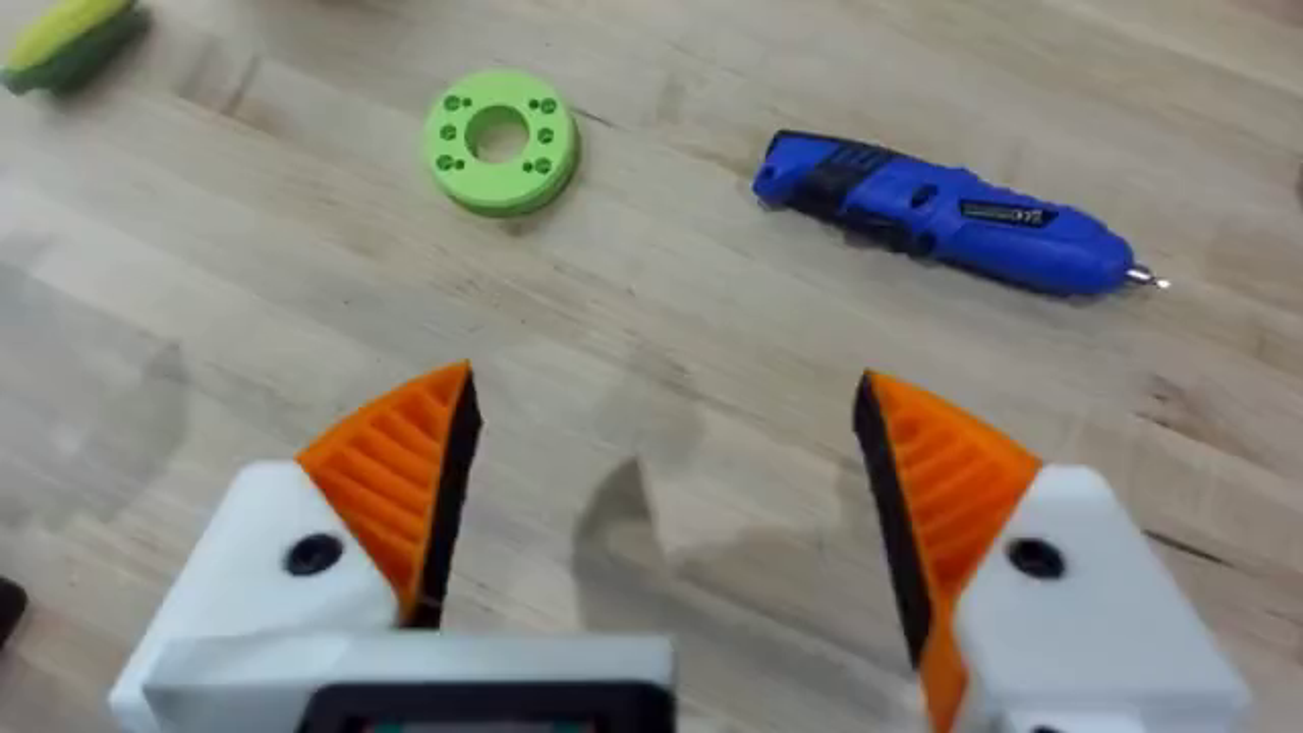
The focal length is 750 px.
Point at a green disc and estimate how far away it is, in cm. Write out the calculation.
Location: (495, 98)
Opposite edges: (456, 82), (546, 203)
Span in pixels = √((546 − 456)² + (203 − 82)²) = 151 px
Actual span ≈ 9.2 cm
Distance from the camera = focal length × actual span ÷ span in pixels = 750 × 9.2 ÷ 151 = 45.7 cm
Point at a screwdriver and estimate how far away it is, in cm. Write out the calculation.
Location: (943, 216)
Opposite edges: (765, 163), (1153, 273)
Span in pixels = √((1153 − 765)² + (273 − 163)²) = 403 px
Actual span ≈ 22.2 cm
Distance from the camera = focal length × actual span ÷ span in pixels = 750 × 22.2 ÷ 403 = 41.3 cm
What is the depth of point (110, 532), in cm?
41.2
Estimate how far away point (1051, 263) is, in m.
0.393
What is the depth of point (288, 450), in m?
0.420
